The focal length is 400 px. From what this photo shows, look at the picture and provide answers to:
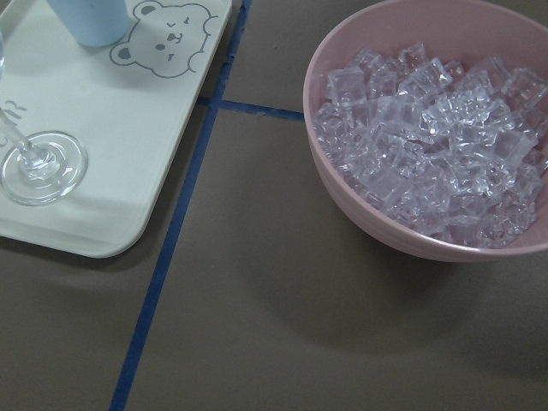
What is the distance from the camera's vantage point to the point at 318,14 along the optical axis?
1.386ft

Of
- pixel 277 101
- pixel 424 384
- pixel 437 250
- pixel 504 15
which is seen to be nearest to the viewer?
pixel 437 250

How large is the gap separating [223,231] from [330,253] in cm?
8.6

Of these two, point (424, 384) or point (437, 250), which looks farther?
point (424, 384)

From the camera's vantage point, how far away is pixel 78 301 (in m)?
0.289

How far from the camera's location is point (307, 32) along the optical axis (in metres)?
0.411

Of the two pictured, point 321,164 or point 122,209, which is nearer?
point 321,164

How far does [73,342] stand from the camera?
277mm

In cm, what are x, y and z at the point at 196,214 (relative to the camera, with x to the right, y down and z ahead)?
(-6.3, 0.5, 32.2)

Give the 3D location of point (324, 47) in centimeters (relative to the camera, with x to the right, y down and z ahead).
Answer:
(3.4, -11.0, 27.3)

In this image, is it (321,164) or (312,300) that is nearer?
(321,164)

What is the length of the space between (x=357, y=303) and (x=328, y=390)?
0.209 feet

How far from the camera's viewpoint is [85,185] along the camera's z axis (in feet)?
1.076

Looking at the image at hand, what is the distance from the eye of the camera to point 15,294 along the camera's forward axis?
29.0 centimetres

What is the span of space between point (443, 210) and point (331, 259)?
3.54 inches

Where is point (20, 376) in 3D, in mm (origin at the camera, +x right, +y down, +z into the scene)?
(-171, 114, 267)

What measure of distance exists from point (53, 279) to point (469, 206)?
301mm

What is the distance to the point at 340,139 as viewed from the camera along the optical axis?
0.277 metres

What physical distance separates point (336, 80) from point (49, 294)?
26.1 centimetres

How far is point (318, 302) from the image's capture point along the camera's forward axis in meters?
0.293

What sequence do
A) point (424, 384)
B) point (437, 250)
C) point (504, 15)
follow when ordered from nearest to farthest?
point (437, 250) → point (424, 384) → point (504, 15)

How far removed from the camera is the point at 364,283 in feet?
0.985

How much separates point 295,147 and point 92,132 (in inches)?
7.08
